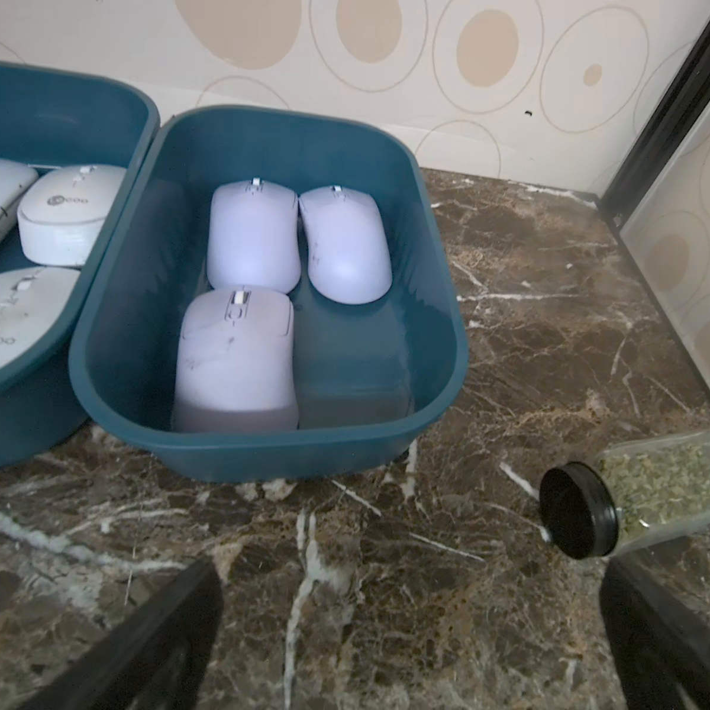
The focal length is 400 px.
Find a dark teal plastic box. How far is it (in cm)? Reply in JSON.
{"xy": [379, 356], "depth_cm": 25.5}
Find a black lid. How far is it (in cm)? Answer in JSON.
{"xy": [576, 504], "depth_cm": 19.2}
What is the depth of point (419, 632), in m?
0.179
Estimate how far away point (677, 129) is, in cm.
40.9
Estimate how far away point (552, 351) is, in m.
0.295
